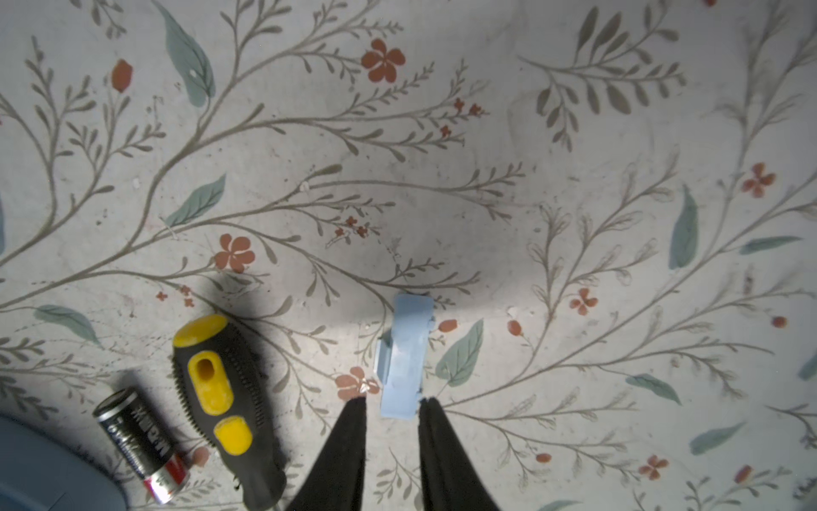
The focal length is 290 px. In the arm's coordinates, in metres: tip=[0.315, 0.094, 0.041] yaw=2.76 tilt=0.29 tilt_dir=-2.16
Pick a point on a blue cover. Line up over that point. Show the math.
Blue cover: at (404, 358)
Going straight down, the gripper lands at: (393, 353)
Error right in the picture: about 0.005 m
Error up in the picture: about -0.002 m
Picture right, in the arm's axes = (cos(yaw), sin(yaw)) = (cos(2.76), sin(2.76)) = (-0.928, 0.372)
Picture up, in the arm's axes = (-sin(yaw), cos(yaw)) = (-0.372, -0.928)
Move = error right * picture right + error up * picture up = 0.005 * (-0.928, 0.372) + (-0.002) * (-0.372, -0.928) = (-0.004, 0.004) m
New position = tip + move = (0.315, 0.094) + (-0.004, 0.004) = (0.311, 0.098) m
Distance to move = sqrt((-0.004)^2 + 0.004^2) = 0.006 m
Lined up before moving (within 0.02 m)? 0.006 < 0.02, so yes
